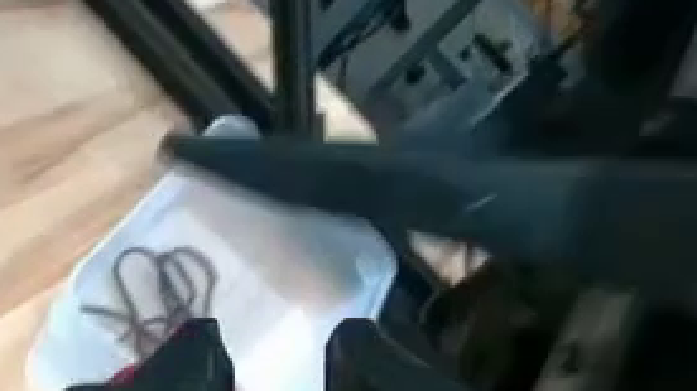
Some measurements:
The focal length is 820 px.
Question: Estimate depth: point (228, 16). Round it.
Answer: 65 cm

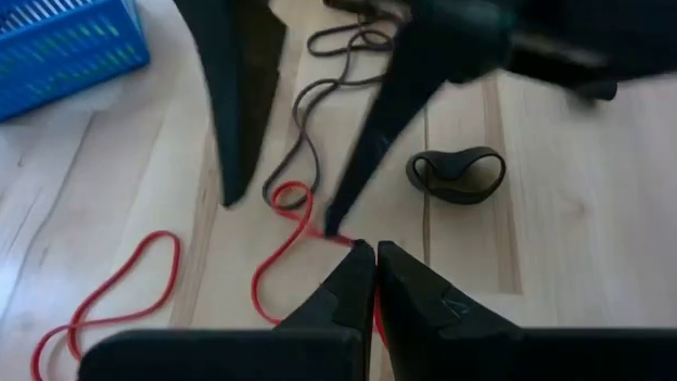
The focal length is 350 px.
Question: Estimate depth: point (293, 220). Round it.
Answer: 19 cm

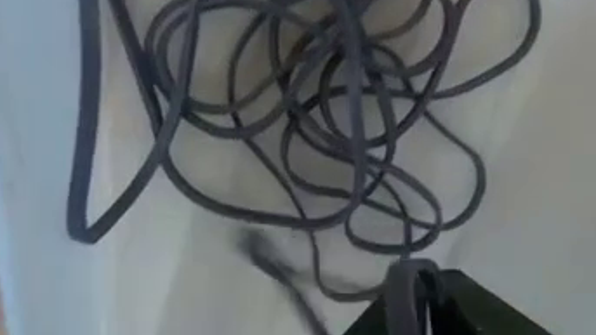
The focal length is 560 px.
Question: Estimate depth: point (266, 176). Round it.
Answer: 16 cm

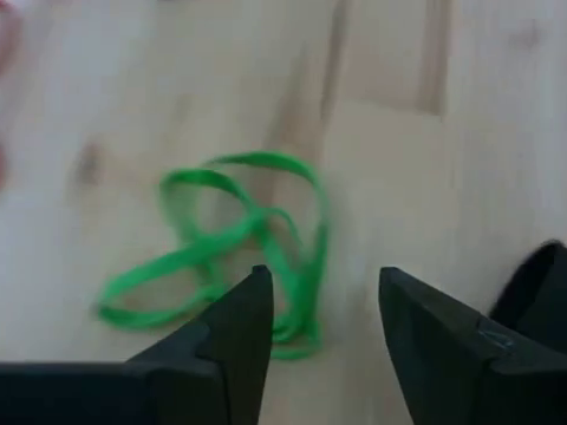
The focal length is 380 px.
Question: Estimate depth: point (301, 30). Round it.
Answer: 16 cm

